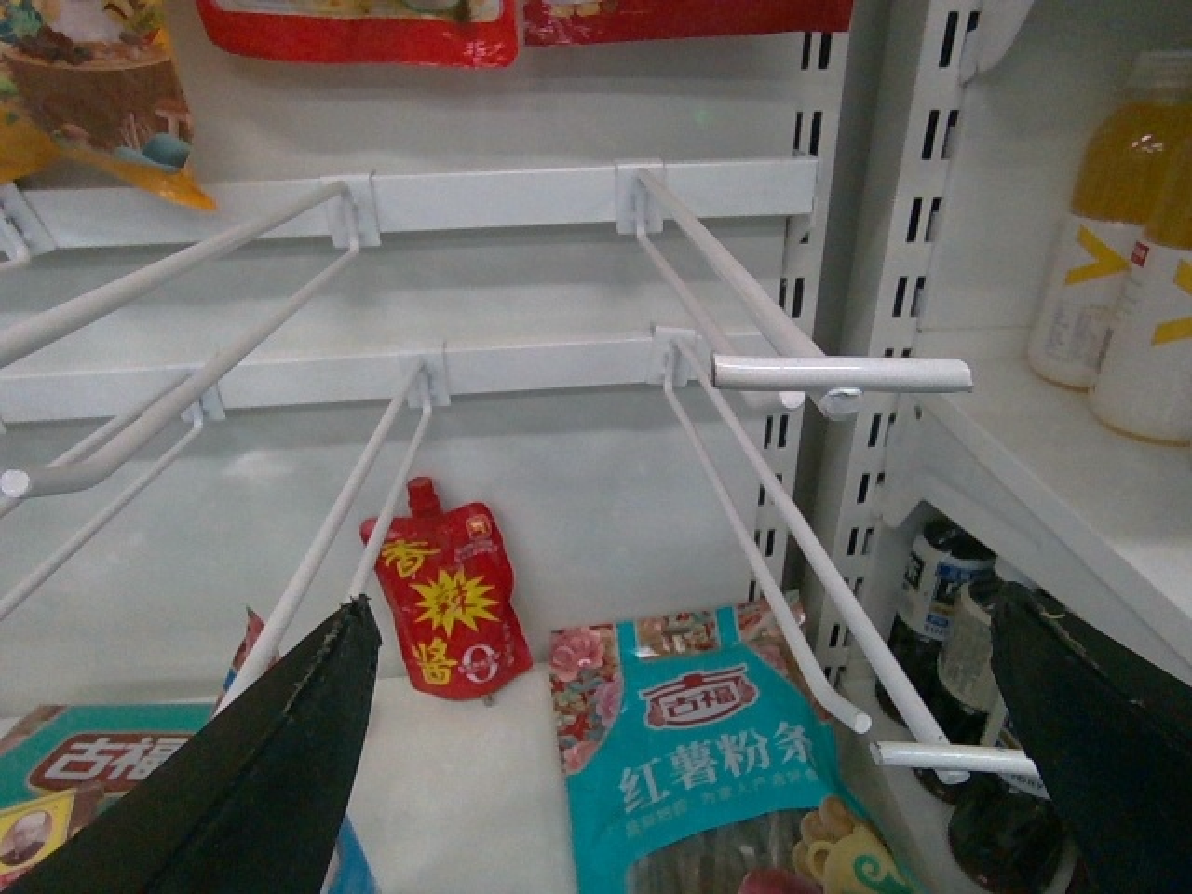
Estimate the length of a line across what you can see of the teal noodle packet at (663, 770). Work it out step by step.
Actual size ~ 17.3 cm
Edges: (568, 784), (835, 747)
Size in the image = sqrt((835 - 568)**2 + (784 - 747)**2) = 270 px
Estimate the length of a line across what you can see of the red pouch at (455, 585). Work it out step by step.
Actual size ~ 8.9 cm
Edges: (390, 605), (512, 568)
Size in the image = sqrt((512 - 390)**2 + (605 - 568)**2) = 127 px
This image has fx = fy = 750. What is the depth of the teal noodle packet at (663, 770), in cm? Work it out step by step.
Distance from the camera = focal length * actual size / size in the image = 750 * 17.3 / 270 = 48.1 cm
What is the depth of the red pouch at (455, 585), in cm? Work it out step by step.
Distance from the camera = focal length * actual size / size in the image = 750 * 8.9 / 127 = 52.6 cm
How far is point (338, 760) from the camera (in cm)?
8.7
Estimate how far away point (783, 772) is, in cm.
44.2
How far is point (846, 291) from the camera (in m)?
0.515
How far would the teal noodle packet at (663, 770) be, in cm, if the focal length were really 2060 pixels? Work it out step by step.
Distance from the camera = focal length * actual size / size in the image = 2060 * 17.3 / 270 = 132.0 cm
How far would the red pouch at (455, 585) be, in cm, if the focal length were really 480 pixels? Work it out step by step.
Distance from the camera = focal length * actual size / size in the image = 480 * 8.9 / 127 = 33.6 cm
